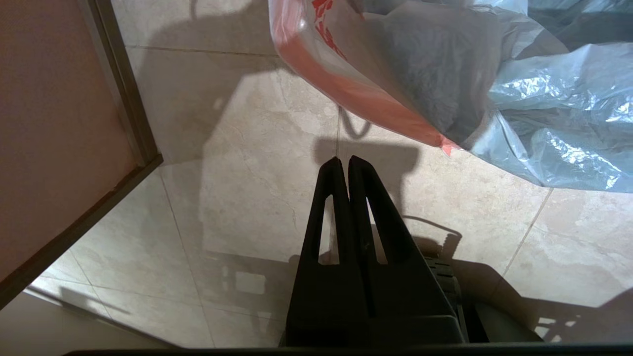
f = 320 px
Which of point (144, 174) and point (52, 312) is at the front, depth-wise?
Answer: point (144, 174)
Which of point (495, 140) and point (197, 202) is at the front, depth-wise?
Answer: point (495, 140)
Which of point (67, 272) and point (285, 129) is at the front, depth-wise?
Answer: point (285, 129)
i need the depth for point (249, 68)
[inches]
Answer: around 17.0 in
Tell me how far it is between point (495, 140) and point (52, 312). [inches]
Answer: around 47.4 in
